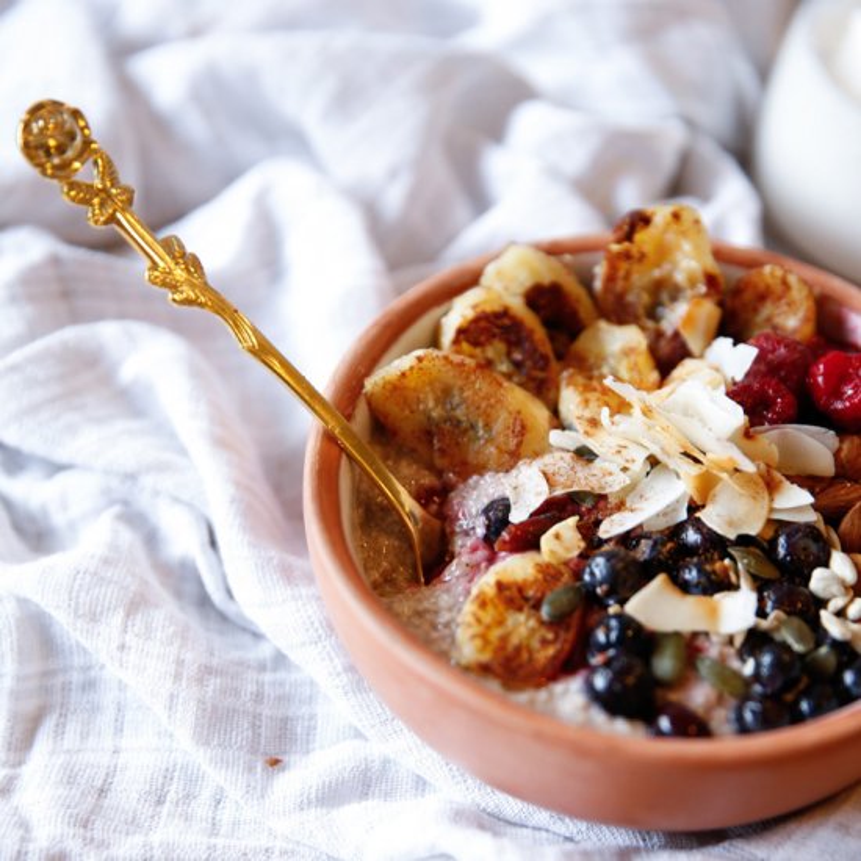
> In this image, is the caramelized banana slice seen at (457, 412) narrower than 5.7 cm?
yes
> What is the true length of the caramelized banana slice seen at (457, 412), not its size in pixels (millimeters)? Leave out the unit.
42
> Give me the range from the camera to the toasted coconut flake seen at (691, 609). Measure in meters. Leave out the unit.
0.36
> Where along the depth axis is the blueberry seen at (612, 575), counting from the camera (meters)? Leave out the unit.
0.36
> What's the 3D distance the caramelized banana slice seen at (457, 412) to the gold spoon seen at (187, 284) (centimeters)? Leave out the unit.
6
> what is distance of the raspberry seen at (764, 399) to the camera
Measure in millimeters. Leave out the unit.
400
